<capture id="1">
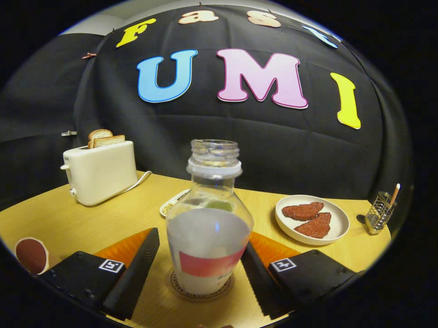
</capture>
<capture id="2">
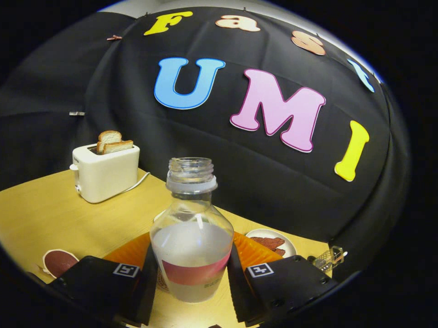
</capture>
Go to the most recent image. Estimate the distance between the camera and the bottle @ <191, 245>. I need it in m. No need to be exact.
It's 0.08 m away.
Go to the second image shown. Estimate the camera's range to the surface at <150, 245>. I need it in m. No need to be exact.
Estimated at 0.10 m.
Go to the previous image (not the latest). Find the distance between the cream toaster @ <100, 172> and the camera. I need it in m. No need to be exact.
Its depth is about 0.30 m.
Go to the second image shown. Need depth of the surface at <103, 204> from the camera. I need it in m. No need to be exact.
I'd estimate 0.34 m.
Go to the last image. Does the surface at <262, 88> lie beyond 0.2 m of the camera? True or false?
True
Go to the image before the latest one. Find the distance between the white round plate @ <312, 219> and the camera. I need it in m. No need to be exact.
0.25 m or so.
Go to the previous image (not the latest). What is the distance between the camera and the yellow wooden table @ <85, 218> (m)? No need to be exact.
The camera is 0.23 m from the yellow wooden table @ <85, 218>.
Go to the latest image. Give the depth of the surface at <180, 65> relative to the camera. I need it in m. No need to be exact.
About 0.53 m from the camera.
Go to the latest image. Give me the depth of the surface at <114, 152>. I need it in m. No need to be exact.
Around 0.36 m.
